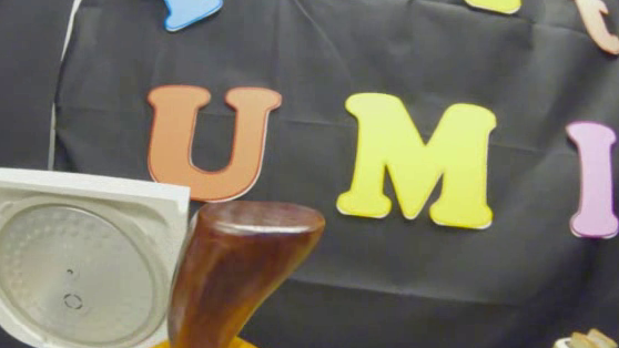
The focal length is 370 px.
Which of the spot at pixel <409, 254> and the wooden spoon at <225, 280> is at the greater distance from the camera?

spot at pixel <409, 254>

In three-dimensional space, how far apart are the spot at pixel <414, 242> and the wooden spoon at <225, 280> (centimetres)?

73.2

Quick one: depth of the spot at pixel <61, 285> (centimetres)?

27.7

